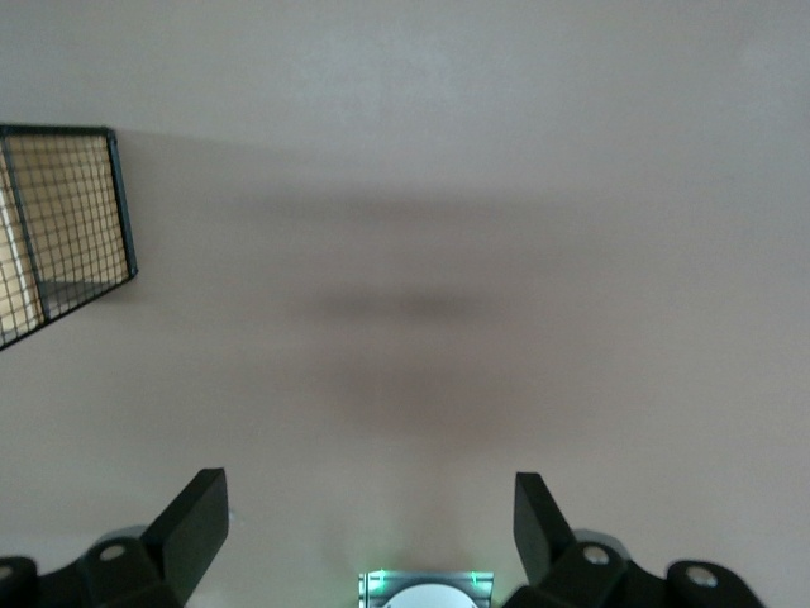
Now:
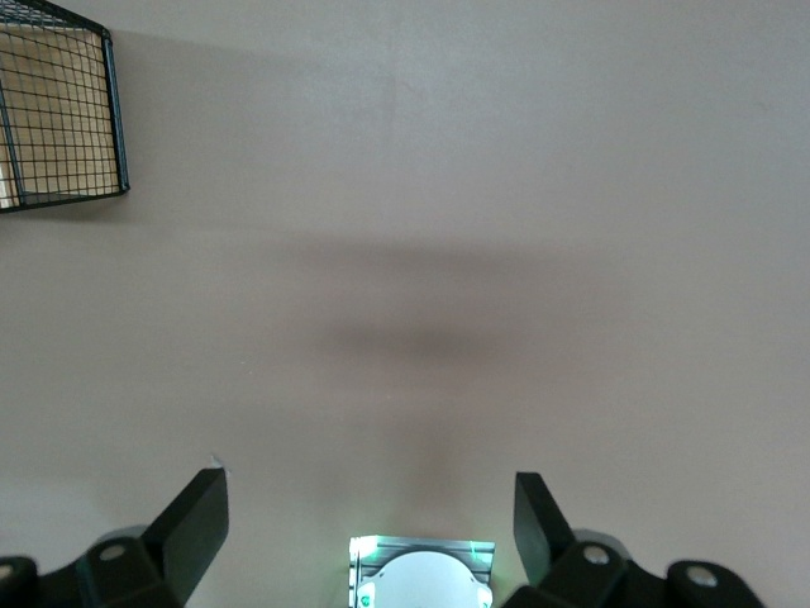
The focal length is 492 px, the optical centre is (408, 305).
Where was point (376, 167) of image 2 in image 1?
[371, 245]
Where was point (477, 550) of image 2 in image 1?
[478, 579]
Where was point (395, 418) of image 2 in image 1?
[397, 466]
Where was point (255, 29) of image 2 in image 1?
[251, 124]
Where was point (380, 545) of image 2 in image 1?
[386, 578]
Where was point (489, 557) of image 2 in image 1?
[489, 585]
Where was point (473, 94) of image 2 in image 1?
[461, 176]
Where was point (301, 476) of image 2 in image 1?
[311, 521]
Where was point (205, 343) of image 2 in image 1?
[216, 407]
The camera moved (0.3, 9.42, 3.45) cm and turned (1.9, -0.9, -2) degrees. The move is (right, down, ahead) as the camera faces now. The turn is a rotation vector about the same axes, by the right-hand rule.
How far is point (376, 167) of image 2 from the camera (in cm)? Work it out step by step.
Same point in image 1: (371, 245)
Lens distortion: small
Corrected for the turn = (371, 245) rotated by (-1.9, 0.9, 2) degrees = (381, 260)
Shift in y = 260 − 167 = 93 px
Pixels from centre = 260 − 305 = -45 px
Depth = (focal length × move down − pixels from centre × move ahead) ÷ shift = (492 × 9.42 − (-45) × 3.45) ÷ 93 = (4634.64 − (-155.25)) ÷ 93 = 4789.89 ÷ 93 = 51.5 cm
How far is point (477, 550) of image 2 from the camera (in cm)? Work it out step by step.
Same point in image 1: (478, 579)
Lens distortion: small
Corrected for the turn = (478, 579) rotated by (-1.9, 0.9, 2) degrees = (477, 604)
Shift in y = 604 − 550 = 54 px
Pixels from centre = 604 − 305 = 299 px
Depth = (focal length × move down − pixels from centre × move ahead) ÷ shift = (492 × 9.42 − 299 × 3.45) ÷ 54 = (4634.64 − 1031.55) ÷ 54 = 3603.09 ÷ 54 = 66.7 cm
